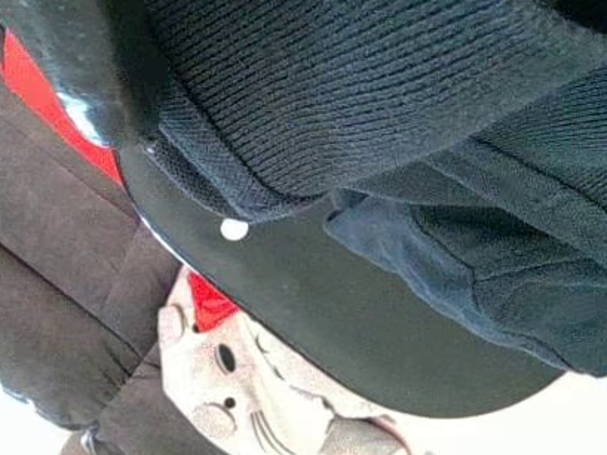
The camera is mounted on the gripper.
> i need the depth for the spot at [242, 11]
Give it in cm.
8 centimetres
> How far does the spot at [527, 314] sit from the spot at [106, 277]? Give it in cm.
86 centimetres
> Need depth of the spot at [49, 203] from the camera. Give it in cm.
96 centimetres
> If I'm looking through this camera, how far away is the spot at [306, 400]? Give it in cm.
84 centimetres
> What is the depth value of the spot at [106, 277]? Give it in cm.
97 centimetres
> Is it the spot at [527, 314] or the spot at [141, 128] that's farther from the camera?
the spot at [527, 314]
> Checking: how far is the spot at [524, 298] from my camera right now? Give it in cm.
20 centimetres
